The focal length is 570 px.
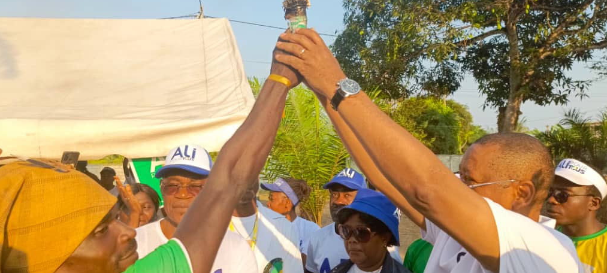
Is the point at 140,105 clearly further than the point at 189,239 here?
Yes

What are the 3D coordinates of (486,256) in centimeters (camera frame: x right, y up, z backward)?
(54, -36, -168)

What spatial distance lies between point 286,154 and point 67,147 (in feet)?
22.3

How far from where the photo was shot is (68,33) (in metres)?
5.61

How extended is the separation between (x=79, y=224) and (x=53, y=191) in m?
0.11

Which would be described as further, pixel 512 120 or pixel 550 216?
pixel 512 120

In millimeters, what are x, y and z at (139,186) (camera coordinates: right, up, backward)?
(-1402, -427, -4823)

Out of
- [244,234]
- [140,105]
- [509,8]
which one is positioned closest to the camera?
[244,234]

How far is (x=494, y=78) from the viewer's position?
1383 centimetres

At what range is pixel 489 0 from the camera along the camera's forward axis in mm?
11962

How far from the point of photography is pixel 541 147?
218 cm

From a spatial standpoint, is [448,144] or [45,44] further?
[448,144]

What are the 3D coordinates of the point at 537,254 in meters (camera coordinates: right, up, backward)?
(0.71, -0.36, -1.72)

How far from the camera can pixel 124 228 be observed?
169 centimetres

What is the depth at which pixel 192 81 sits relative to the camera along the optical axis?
4909 mm

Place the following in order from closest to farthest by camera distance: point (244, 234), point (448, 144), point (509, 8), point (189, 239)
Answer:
1. point (189, 239)
2. point (244, 234)
3. point (509, 8)
4. point (448, 144)

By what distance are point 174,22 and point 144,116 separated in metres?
1.89

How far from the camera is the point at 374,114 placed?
1680mm

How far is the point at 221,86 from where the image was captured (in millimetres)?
4847

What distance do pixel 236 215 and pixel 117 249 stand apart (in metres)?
2.19

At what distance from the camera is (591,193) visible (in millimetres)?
4024

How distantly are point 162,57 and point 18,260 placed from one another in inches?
161

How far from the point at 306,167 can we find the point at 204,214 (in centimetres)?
902
